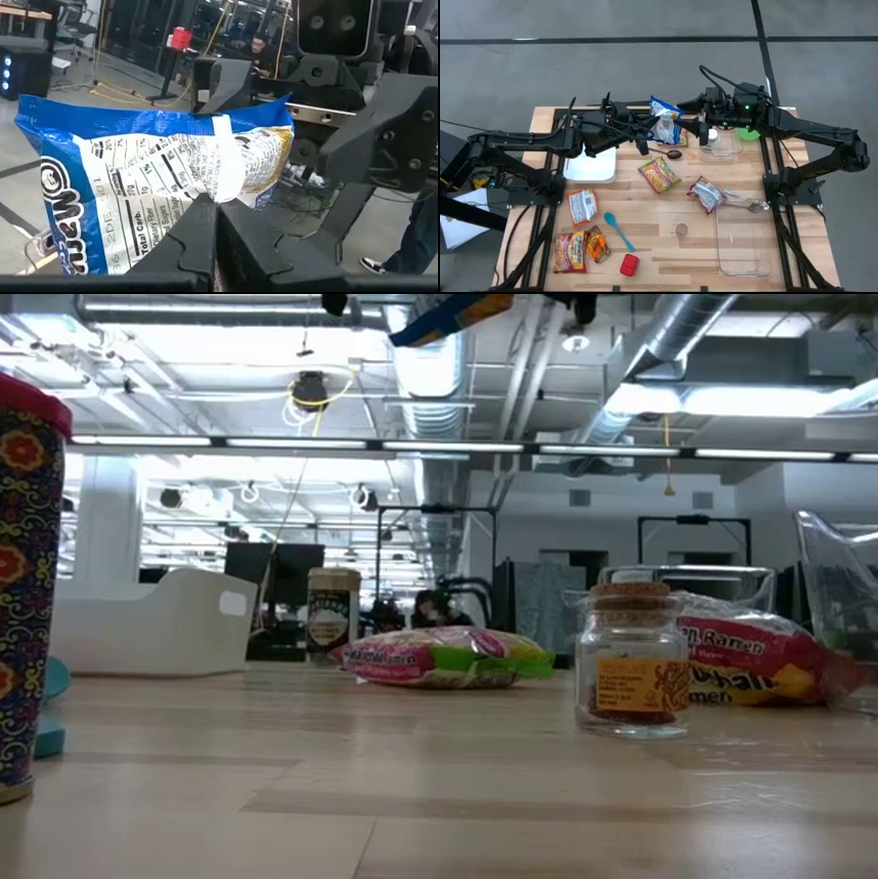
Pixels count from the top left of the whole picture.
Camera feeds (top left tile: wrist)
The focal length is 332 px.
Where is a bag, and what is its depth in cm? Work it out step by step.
Location: (155, 183)
Endpoints: (41, 184), (272, 185)
Size in the image = sqrt((272 - 41)^2 + (185 - 184)^2) = 231 px
Physical size ≈ 8.7 cm
Depth = focal length * physical size / size in the image = 332 * 8.7 / 231 = 12.5 cm
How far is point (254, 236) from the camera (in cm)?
7.4
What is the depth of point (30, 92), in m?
3.479
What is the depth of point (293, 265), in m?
0.060
